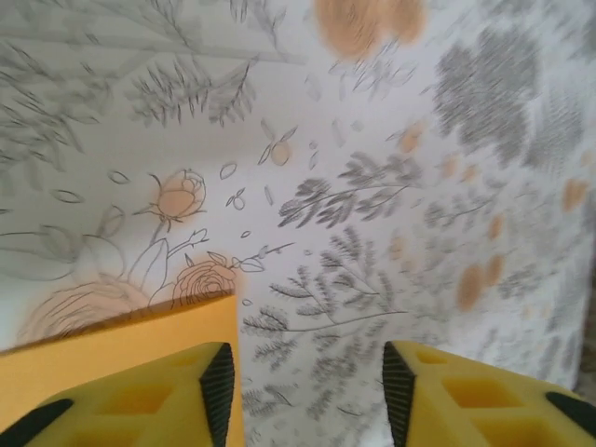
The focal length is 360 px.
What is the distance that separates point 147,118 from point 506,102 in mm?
266

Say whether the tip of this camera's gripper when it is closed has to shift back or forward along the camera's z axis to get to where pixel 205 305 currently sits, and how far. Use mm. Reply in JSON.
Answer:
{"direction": "forward", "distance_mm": 50}

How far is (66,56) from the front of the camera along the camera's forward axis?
0.344 ft

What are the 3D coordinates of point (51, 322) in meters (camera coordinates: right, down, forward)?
(-0.078, 0.031, 0.113)

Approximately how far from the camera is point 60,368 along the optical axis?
0.380ft

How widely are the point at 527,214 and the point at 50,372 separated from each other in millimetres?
369

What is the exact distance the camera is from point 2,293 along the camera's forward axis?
104 millimetres

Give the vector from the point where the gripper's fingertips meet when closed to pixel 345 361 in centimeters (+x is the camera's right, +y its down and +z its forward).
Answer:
(2.3, 4.3, 11.0)

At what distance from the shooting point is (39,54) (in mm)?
101

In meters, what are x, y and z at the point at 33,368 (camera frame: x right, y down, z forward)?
(-0.083, 0.045, 0.111)

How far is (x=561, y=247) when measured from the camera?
40.8cm

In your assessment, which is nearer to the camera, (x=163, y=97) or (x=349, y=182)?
(x=163, y=97)

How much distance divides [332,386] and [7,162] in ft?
0.580

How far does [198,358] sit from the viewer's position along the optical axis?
80 mm

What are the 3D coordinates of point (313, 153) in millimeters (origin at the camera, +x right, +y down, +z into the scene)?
(6, -33, 167)

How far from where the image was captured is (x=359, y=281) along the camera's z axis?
7.90 inches

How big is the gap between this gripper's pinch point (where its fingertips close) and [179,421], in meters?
0.041

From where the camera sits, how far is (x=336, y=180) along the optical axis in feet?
0.586

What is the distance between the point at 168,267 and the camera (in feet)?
0.437

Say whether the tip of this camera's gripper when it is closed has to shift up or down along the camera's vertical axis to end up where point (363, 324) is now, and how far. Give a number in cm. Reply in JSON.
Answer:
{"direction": "down", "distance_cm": 2.3}

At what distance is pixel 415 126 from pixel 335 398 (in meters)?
0.162

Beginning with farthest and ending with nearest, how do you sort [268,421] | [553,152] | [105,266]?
[553,152] → [268,421] → [105,266]

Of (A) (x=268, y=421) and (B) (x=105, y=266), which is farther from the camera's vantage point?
(A) (x=268, y=421)

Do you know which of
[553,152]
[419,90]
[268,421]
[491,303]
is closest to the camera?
[268,421]

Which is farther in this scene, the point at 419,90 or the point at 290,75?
the point at 419,90

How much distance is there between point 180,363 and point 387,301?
163mm

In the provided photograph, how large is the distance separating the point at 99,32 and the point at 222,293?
0.100m
